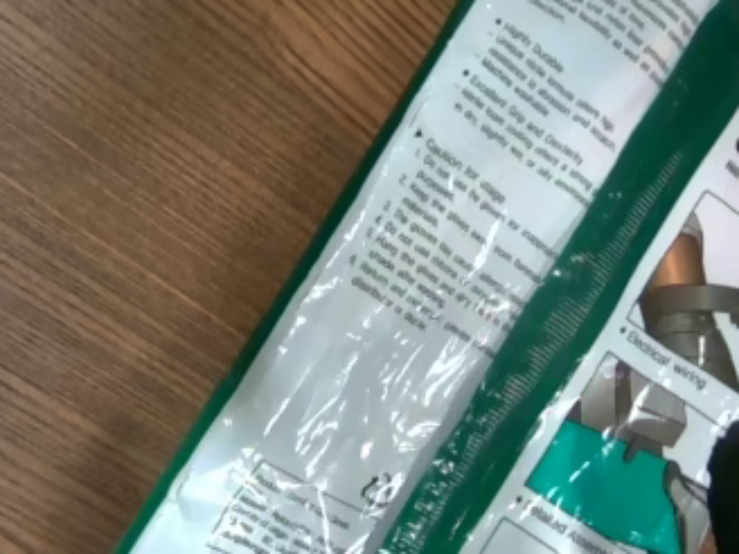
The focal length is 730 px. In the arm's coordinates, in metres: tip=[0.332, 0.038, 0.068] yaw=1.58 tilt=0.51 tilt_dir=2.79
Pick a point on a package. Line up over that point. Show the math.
Package: pixel (629, 185)
Where the gripper would land: (274, 372)
Error right in the picture: about 0.087 m
Error up in the picture: about 0.042 m
Picture right, in the arm's axes = (cos(yaw), sin(yaw)) = (cos(1.58), sin(1.58)) = (-0.009, 1.000)
Picture up, in the arm's axes = (-sin(yaw), cos(yaw)) = (-1.000, -0.009)
Move = error right * picture right + error up * picture up = 0.087 * (-0.009, 1.000) + 0.042 * (-1.000, -0.009) = (-0.043, 0.087) m
Target = tip + move = (0.332, 0.038) + (-0.043, 0.087) = (0.289, 0.125) m
Length of the move = sqrt((-0.043)^2 + 0.087^2) = 0.097 m
Lined up before the move (within 0.02 m)? 0.097 >= 0.02, so no
